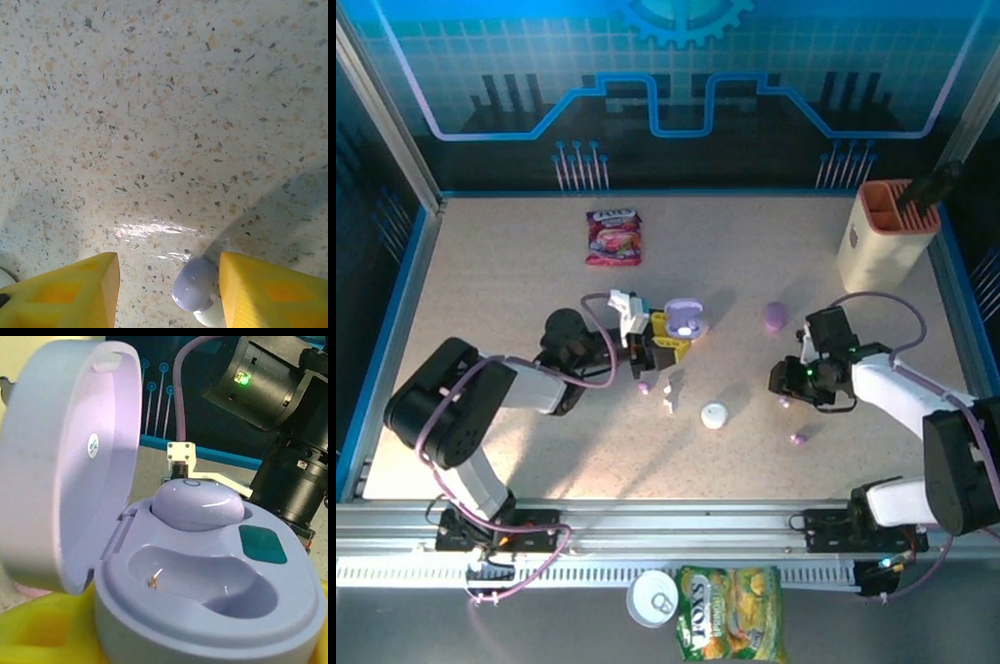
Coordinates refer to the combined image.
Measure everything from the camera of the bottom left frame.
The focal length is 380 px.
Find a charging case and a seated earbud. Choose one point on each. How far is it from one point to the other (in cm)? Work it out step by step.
Charging case: at (204, 590), depth: about 6.7 cm
Seated earbud: at (195, 507), depth: about 7.9 cm
Offset across the image: about 1.3 cm
Depth offset = 7.9 - 6.7 = 1.2 cm
Straight-line distance = sqrt(offset across the image^2 + depth offset^2) = sqrt(1.3^2 + 1.2^2) = 1.8 cm
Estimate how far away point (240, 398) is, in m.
0.264
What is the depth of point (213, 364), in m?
0.287
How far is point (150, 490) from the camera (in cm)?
52.8
